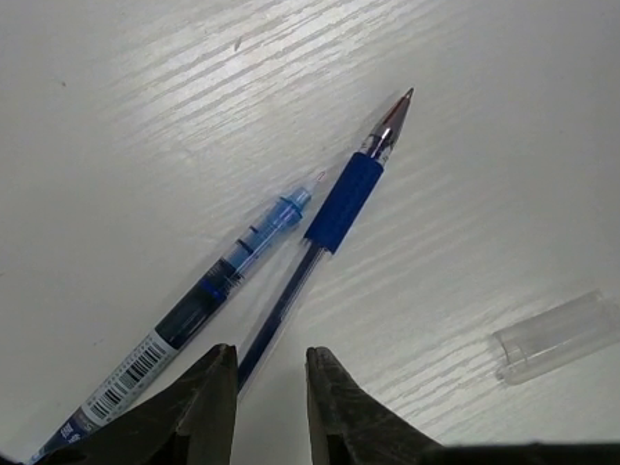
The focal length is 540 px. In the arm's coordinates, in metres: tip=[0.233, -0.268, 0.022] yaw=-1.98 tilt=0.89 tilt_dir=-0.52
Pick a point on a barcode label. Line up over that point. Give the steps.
Barcode label: pixel (134, 375)
Spot straight below the gripper: (265, 352)
Gap right in the image ≈ -0.037 m
Gap up in the image ≈ -0.006 m
Image right, in the arm's axes = (cos(yaw), sin(yaw)) = (cos(-1.98), sin(-1.98)) = (-0.398, -0.917)
Image up, in the arm's axes = (-sin(yaw), cos(yaw)) = (0.917, -0.398)
Move = gap right * image right + gap up * image up = -0.037 * (-0.398, -0.917) + (-0.006) * (0.917, -0.398) = (0.009, 0.036) m
New position = tip + move = (0.233, -0.268) + (0.009, 0.036) = (0.242, -0.232) m
Distance to move = sqrt(0.009^2 + 0.036^2) = 0.037 m
Lined up before the move (within 0.02 m)? 0.037 >= 0.02, so no
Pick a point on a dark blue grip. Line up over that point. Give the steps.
Dark blue grip: pixel (361, 172)
Spot straight below the gripper: (265, 352)
Gap right in the image ≈ 0.027 m
Gap up in the image ≈ 0.051 m
Image right, in the arm's axes = (cos(yaw), sin(yaw)) = (cos(-1.98), sin(-1.98)) = (-0.398, -0.917)
Image up, in the arm's axes = (-sin(yaw), cos(yaw)) = (0.917, -0.398)
Move = gap right * image right + gap up * image up = 0.027 * (-0.398, -0.917) + 0.051 * (0.917, -0.398) = (0.036, -0.045) m
New position = tip + move = (0.233, -0.268) + (0.036, -0.045) = (0.269, -0.313) m
Distance to move = sqrt(0.036^2 + (-0.045)^2) = 0.058 m
Lined up before the move (within 0.02 m)? 0.058 >= 0.02, so no
